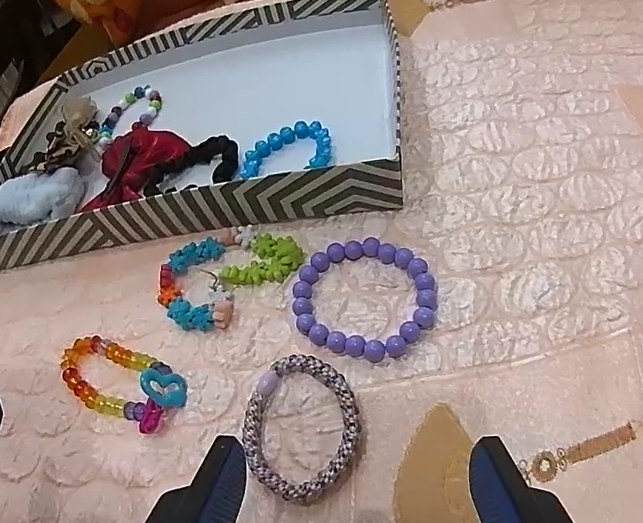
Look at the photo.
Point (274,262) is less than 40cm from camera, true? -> Yes.
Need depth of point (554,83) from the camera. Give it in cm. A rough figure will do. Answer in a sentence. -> Point (554,83) is at a depth of 29cm.
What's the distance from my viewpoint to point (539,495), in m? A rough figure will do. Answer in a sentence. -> Seen from the camera, point (539,495) lies at a depth of 0.08m.
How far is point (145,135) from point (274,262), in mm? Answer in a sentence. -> The direct distance between point (145,135) and point (274,262) works out to 160mm.
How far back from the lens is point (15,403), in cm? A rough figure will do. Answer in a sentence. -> The z-distance from the camera to point (15,403) is 23cm.
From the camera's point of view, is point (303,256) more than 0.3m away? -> No.
